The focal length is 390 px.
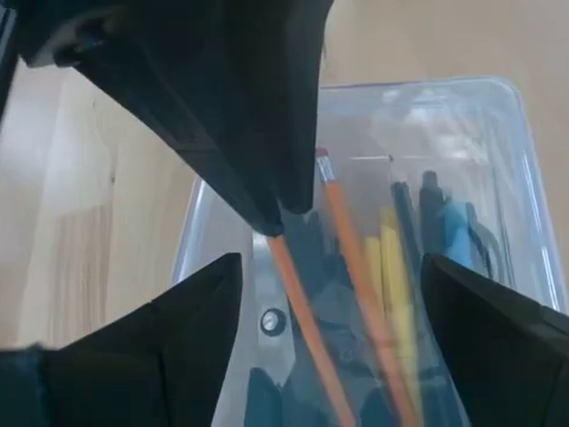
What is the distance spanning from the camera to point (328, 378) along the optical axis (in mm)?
136

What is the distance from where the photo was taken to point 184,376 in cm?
6.6

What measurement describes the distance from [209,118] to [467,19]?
0.623 feet

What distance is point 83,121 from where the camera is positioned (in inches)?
9.32

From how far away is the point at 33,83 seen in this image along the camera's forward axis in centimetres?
26.4

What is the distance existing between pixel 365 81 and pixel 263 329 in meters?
0.14

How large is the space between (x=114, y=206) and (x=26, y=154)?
0.08m

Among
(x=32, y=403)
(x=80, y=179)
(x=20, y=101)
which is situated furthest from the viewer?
(x=20, y=101)

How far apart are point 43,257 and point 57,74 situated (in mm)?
138

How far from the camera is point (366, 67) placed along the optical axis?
0.688 feet

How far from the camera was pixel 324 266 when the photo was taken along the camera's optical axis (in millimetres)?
152

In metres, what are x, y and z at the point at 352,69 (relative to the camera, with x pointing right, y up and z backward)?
(0.038, 0.079, -0.211)

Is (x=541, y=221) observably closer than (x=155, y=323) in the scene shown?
No

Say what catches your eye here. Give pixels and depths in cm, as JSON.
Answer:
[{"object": "thin orange pencil", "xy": [307, 320], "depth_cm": 14.4}, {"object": "box", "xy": [325, 368], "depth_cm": 13.7}]

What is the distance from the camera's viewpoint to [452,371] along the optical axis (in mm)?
90

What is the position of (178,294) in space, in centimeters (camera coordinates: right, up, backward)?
(-2.1, -1.6, -7.9)

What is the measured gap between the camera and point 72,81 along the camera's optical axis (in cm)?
25.7

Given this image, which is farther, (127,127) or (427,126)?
(127,127)
